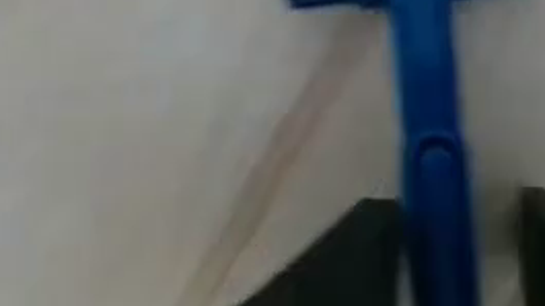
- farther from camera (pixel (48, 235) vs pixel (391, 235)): pixel (48, 235)
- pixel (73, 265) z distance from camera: 111 mm
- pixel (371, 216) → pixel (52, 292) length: 52 mm
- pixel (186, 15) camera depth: 101 mm
